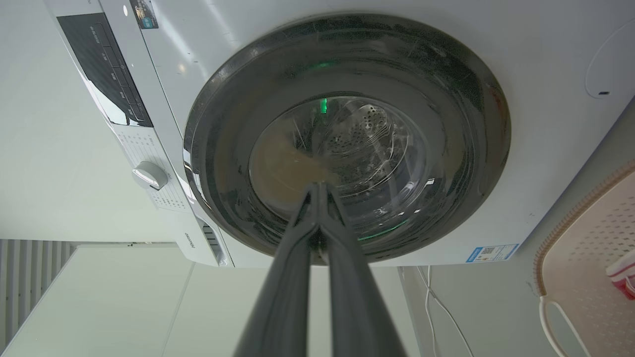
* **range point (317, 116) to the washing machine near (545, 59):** 31.6 centimeters
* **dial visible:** Yes
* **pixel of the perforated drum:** (366, 129)
